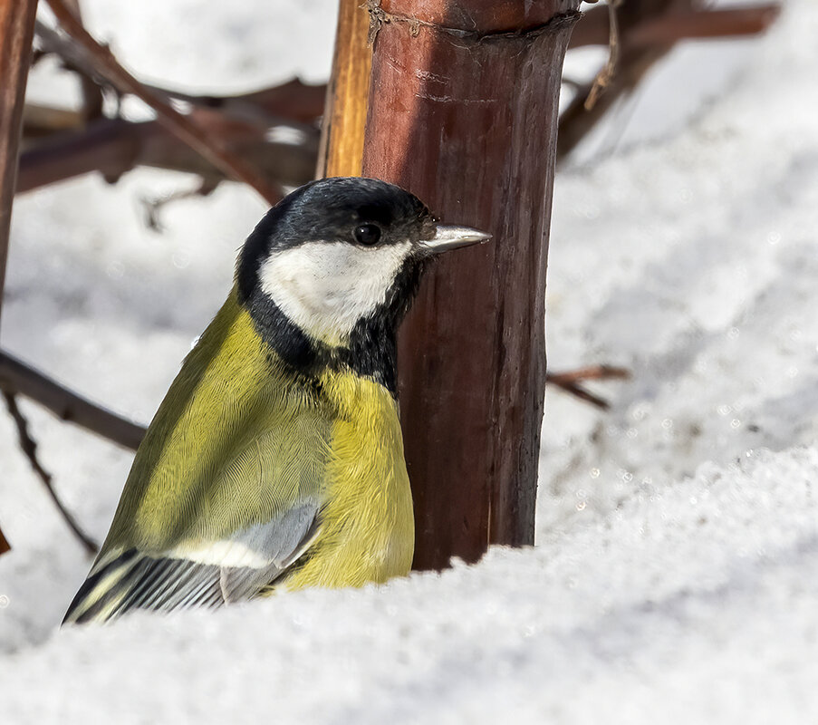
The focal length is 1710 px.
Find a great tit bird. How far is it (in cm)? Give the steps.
Position in the image: (282, 417)
Endpoints: (187, 605), (398, 188)
Size in the image = √((398 - 187)² + (605 - 188)²) = 467 px
Real size ≈ 7.7 cm
Distance = focal length · real size / size in the image = 1710 · 7.7 / 467 = 28.2 cm
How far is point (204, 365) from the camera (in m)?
0.296
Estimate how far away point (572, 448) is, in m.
0.392
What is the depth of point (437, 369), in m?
0.271
